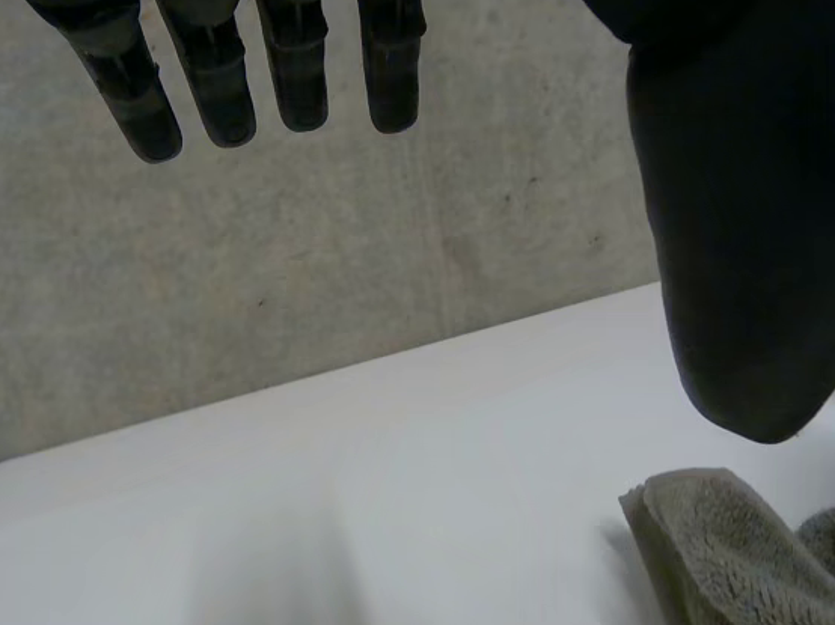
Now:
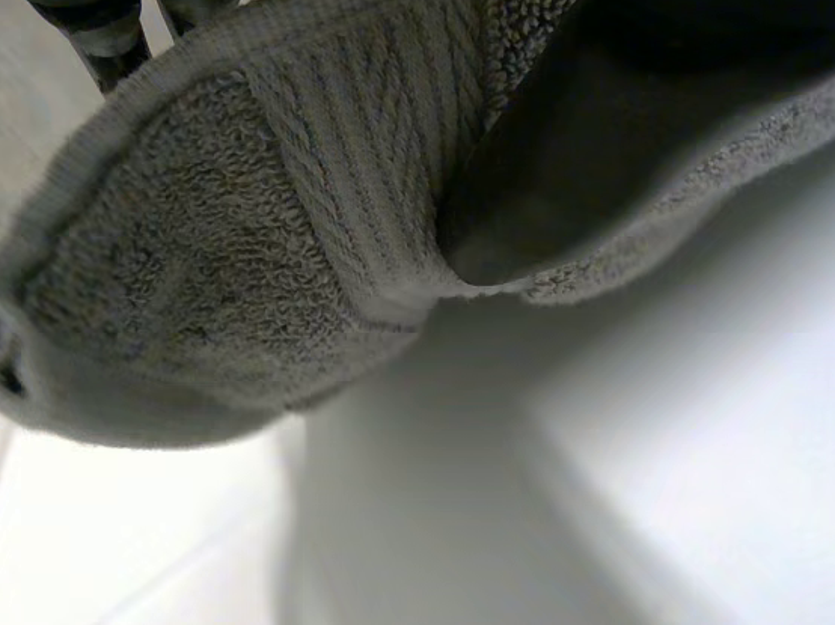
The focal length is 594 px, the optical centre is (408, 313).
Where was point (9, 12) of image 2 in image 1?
[36, 227]
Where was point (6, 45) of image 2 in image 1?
[20, 252]
